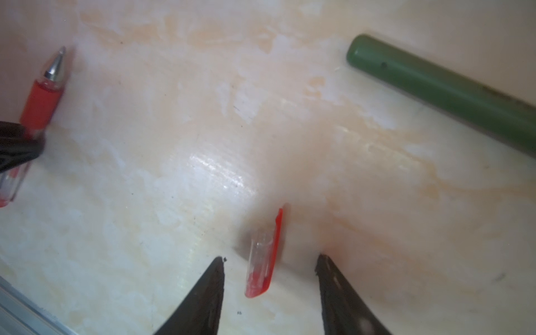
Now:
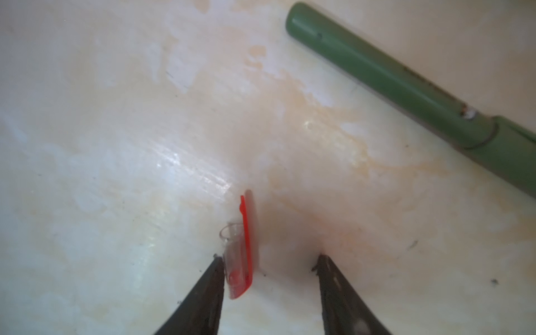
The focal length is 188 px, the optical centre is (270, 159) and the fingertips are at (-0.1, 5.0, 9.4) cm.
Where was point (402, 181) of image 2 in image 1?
[482, 205]
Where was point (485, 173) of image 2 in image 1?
out of view
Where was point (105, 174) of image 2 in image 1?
[181, 194]
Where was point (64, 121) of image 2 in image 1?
[152, 150]
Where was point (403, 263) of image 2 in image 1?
[484, 298]
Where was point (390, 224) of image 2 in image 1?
[467, 251]
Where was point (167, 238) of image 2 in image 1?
[230, 252]
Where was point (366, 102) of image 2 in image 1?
[434, 122]
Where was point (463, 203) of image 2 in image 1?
out of view
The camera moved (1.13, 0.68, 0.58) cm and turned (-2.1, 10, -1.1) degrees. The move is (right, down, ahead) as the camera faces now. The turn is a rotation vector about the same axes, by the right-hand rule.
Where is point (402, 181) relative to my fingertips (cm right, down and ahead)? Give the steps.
Match in image 1: (482, 205)
Lens distortion: small
Without the rotation = (482, 205) rotated by (2.1, -10, 1.1) degrees = (417, 194)
Parallax in x = 417 - 402 = 15 px
Pixels from centre = 417 - 270 = 147 px
Depth = (focal length × move right - pixels from centre × move ahead) / parallax = (188 × 1.13 - 147 × 0.58) / 15 = (212.44 - 85.26) / 15 = 127.18 / 15 = 8.5 cm
Right of the camera = (x - centre x) × depth / focal length = (402 - 270) × 8.5 / 188 = 6.0 cm
Down from the camera = (y - centre y) × depth / focal length = (181 - 159) × 8.5 / 188 = 1.0 cm
From the fingertips = (right, down, depth) - fingertips = (6.0, 1.0, 8.5) - (-0.1, 5.0, 9.4) = (6.1, -4.0, -0.9) cm
Between the fingers? no
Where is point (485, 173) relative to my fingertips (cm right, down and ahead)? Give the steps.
Match in image 1: out of view, so can't triangulate
Depth by eye ≈ 8.1 cm
Right of the camera = (x - centre x) × depth / focal length = (485 - 270) × 8.1 / 188 = 9.3 cm
Down from the camera = (y - centre y) × depth / focal length = (173 - 159) × 8.1 / 188 = 0.6 cm
From the fingertips = (right, down, depth) - fingertips = (9.3, 0.6, 8.1) - (-0.1, 5.0, 9.4) = (9.4, -4.4, -1.3) cm
Between the fingers? no
